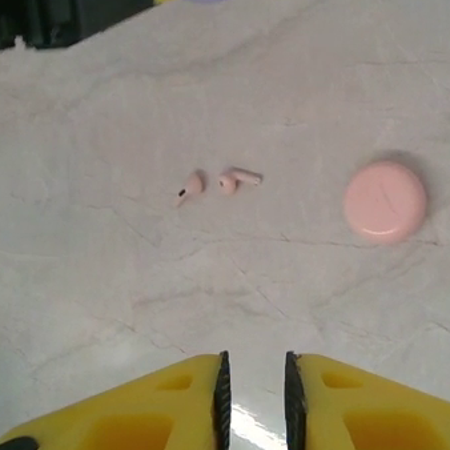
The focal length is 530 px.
Query: how wide is the pink disc at 385,195, more than 6.1cm? Format: JSON
Result: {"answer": false}
Query: which of the pale pink earbud at 229,181 and the pink disc at 385,195 does the camera see from farther away
Format: JSON
Result: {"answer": "pale pink earbud"}
Query: What is the direct line distance between the pink disc at 385,195 and the pale pink earbud at 229,181? In centimetres, please. Format: JSON
Result: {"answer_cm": 11.6}
